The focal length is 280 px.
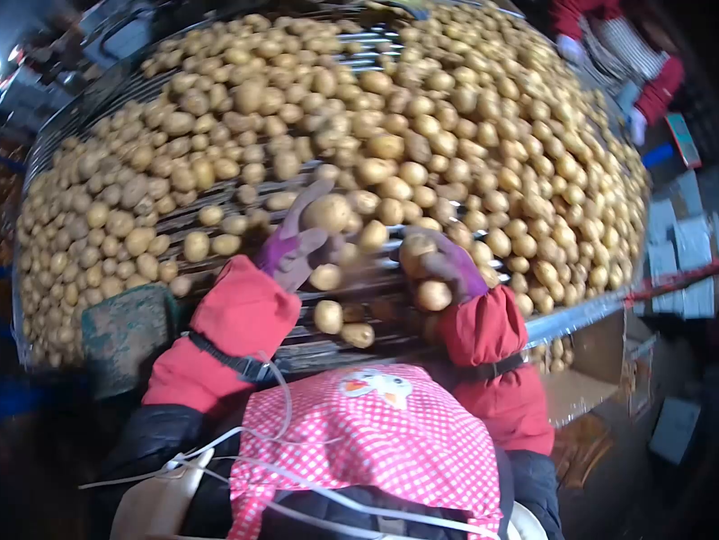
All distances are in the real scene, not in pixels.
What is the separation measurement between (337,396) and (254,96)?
1.628 ft

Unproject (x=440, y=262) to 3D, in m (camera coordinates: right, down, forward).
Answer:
(0.093, -0.008, 0.311)

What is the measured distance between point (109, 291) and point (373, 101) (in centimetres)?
64.9

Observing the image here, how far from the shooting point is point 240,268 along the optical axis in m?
0.304

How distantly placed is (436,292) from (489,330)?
0.266ft

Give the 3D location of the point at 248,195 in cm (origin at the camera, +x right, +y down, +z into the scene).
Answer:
(-19.3, -13.4, 44.9)

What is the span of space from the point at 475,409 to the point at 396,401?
0.144m

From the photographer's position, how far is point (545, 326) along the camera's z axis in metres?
0.461

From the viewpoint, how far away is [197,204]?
48.4cm

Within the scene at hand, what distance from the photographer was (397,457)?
138mm

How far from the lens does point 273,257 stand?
30.3 cm

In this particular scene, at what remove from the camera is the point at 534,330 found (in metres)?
0.457

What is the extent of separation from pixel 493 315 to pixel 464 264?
72 millimetres

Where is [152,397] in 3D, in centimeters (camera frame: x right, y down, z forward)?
(-23.3, 14.8, 22.7)

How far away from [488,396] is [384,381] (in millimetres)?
146

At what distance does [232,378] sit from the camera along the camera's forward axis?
0.287 m

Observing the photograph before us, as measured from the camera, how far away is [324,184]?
0.324 metres

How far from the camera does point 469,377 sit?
0.332 meters
